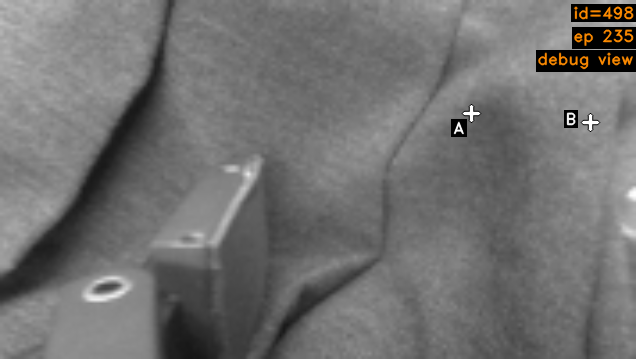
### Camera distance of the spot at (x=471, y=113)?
About 0.098 m from the camera.

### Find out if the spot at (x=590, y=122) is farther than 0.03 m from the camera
yes

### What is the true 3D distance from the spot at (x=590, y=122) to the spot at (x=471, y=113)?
Roughly 0.022 m.

